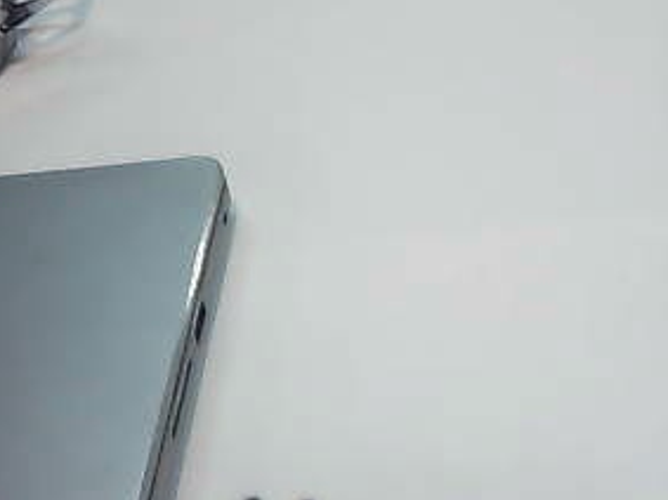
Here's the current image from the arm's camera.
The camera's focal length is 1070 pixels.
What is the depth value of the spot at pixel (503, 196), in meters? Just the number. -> 0.350
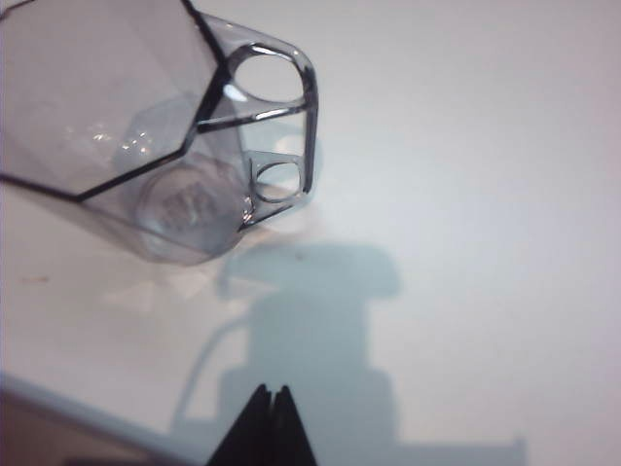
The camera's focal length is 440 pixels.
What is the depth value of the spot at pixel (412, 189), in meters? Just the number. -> 0.225
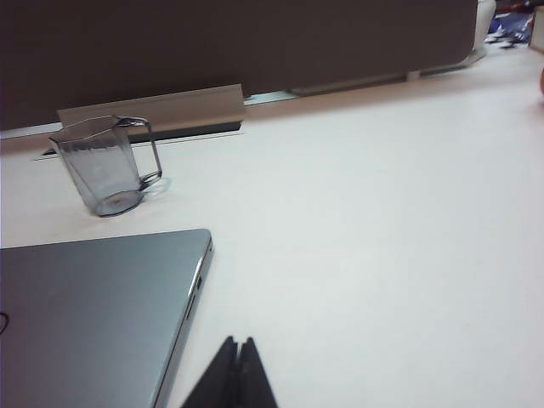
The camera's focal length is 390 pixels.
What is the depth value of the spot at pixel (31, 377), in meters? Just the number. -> 0.257
